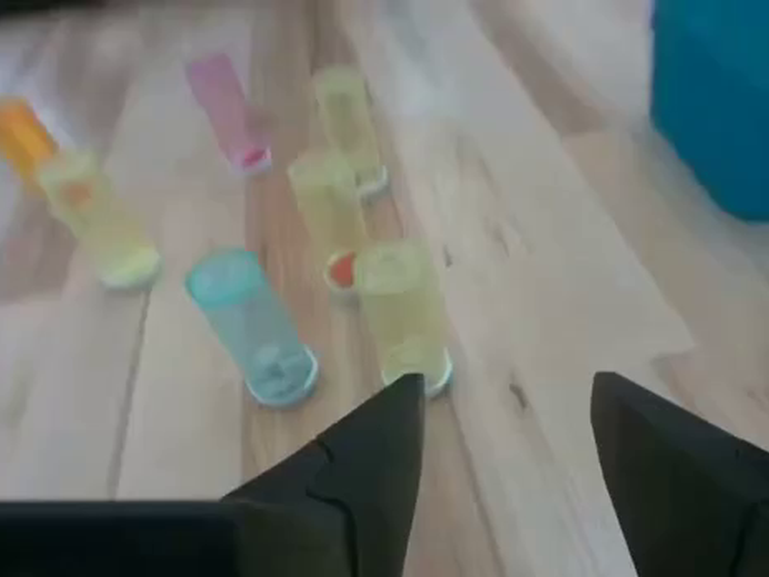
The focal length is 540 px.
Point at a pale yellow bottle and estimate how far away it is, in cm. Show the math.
Location: (86, 207)
Edges: (53, 157), (142, 284)
Apparent size = sqrt((142 - 53)^2 + (284 - 157)^2) = 155 px
Actual size ≈ 6.3 cm
Depth = focal length * actual size / apparent size = 540 * 6.3 / 155 = 21.9 cm
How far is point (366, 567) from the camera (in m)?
0.065
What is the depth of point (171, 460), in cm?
19.3
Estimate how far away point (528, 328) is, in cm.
21.9
